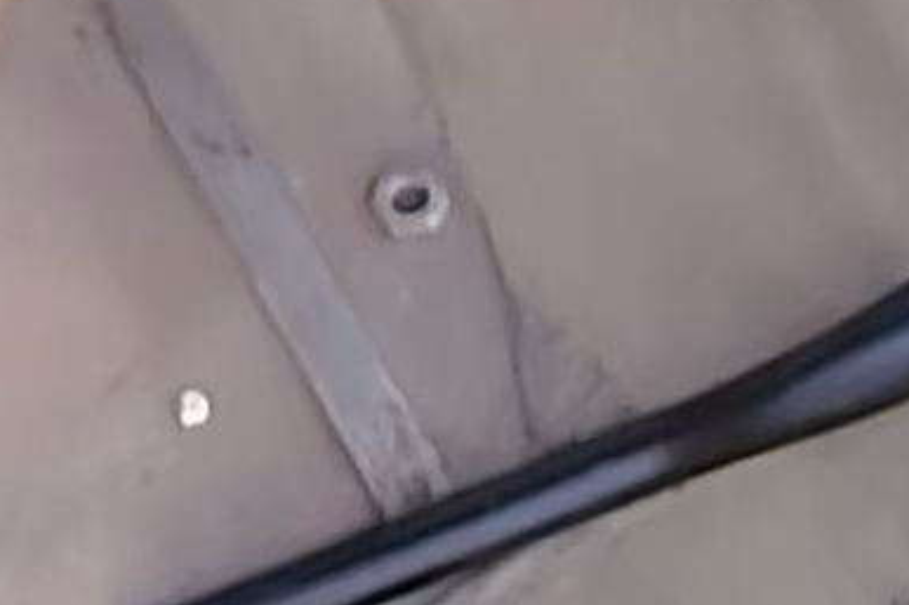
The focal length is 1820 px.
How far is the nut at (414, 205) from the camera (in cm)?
57.1
